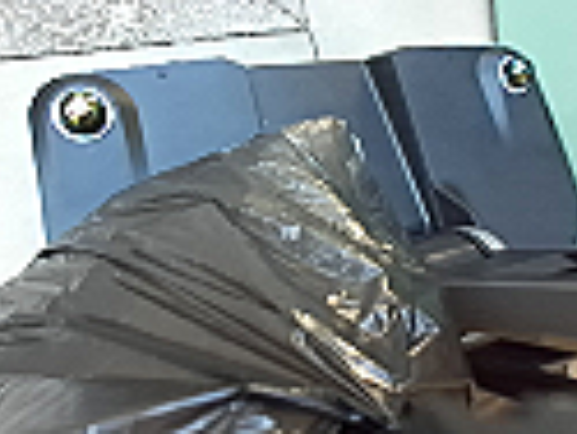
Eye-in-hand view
Between the trash bag seen at (x=173, y=279) and point (x=85, y=154), the one more in the foreground is the trash bag seen at (x=173, y=279).
Point (x=311, y=163) lies at roughly 7.7 inches from the camera.
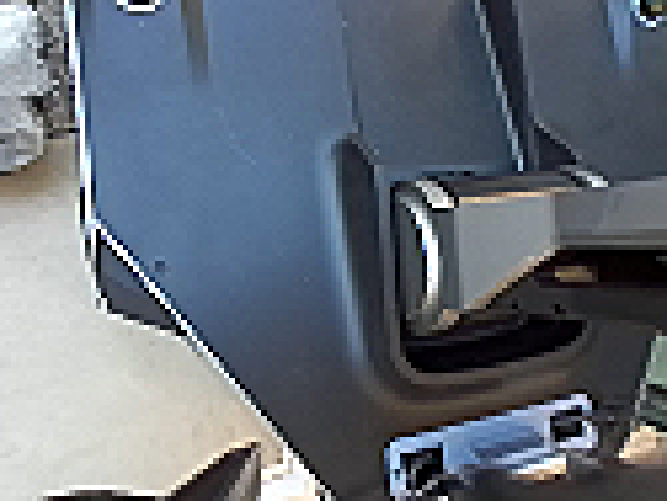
Between point (x=621, y=146) and point (x=77, y=333), the one more in the foreground is point (x=621, y=146).
Point (x=653, y=71) lies at roughly 21.5 inches from the camera.
